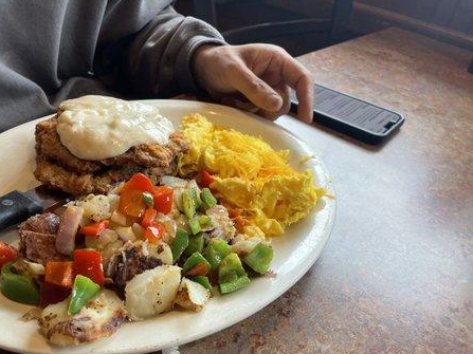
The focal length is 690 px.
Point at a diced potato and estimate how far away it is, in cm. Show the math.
Pixel: (83, 320)
Opposite edges: (42, 330), (124, 310)
Apparent span = √((124 − 42)² + (330 − 310)²) = 84 px
Physical span ≈ 5.6 cm
Distance from the camera = focal length × physical span / apparent span = 690 × 5.6 / 84 = 46.0 cm
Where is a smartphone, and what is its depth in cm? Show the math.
Pixel: (352, 115)
Opposite edges: (291, 95), (396, 130)
Apparent span = √((396 − 291)² + (130 − 95)²) = 111 px
Physical span ≈ 11.8 cm
Distance from the camera = focal length × physical span / apparent span = 690 × 11.8 / 111 = 73.4 cm
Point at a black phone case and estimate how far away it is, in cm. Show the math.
Pixel: (350, 126)
Opposite edges: (291, 105), (394, 132)
Apparent span = √((394 − 291)² + (132 − 105)²) = 106 px
Physical span ≈ 11.0 cm
Distance from the camera = focal length × physical span / apparent span = 690 × 11.0 / 106 = 71.6 cm
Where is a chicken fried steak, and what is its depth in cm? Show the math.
Pixel: (103, 169)
Opposite edges: (37, 163), (176, 162)
Apparent span = √((176 − 37)² + (163 − 162)²) = 139 px
Physical span ≈ 11.8 cm
Distance from the camera = focal length × physical span / apparent span = 690 × 11.8 / 139 = 58.6 cm
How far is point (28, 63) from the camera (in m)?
0.689
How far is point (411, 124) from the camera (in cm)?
75.9
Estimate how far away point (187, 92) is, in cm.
76.7
